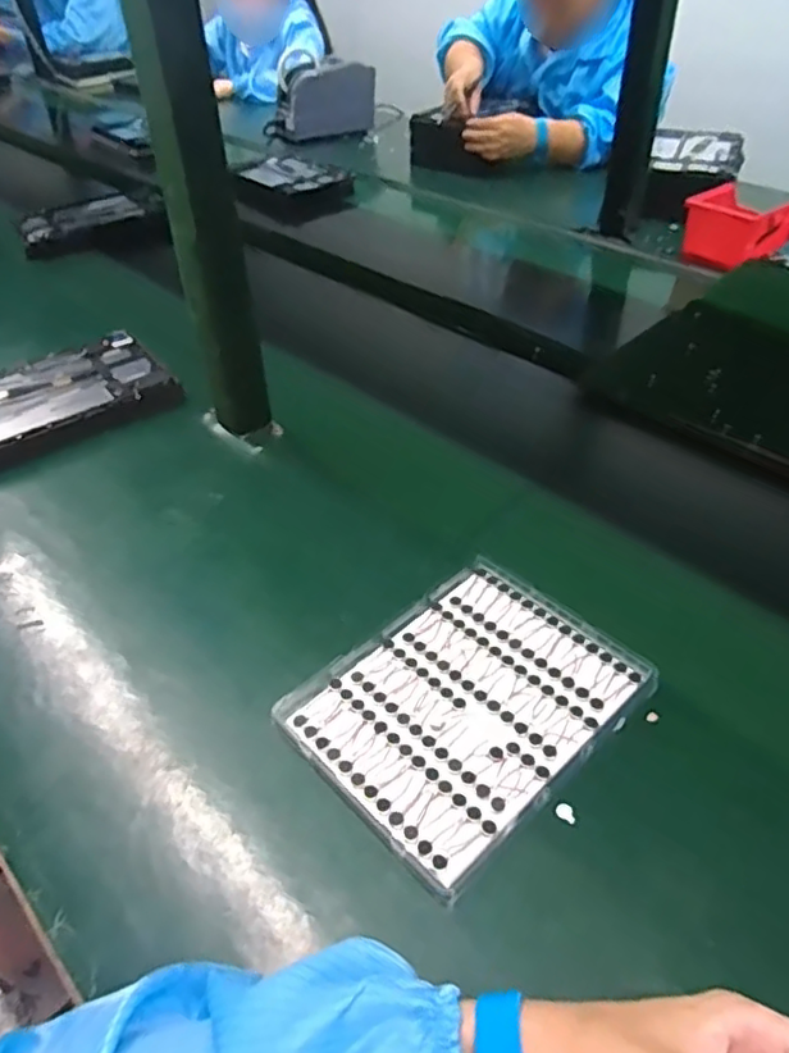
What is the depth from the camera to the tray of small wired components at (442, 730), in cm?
49.8
